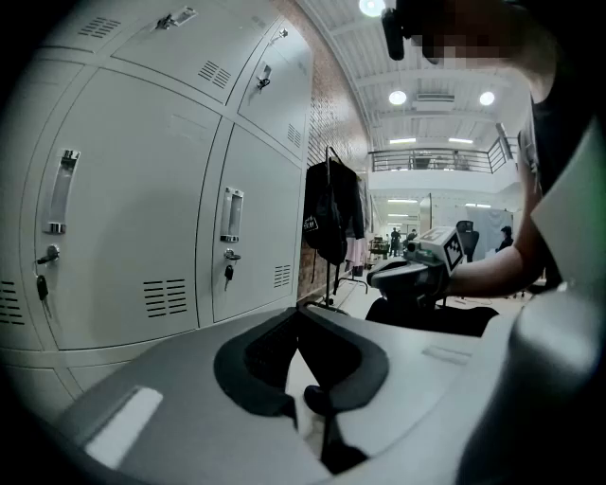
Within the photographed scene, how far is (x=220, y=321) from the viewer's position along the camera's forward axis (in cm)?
27.5

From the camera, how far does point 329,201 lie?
0.924m
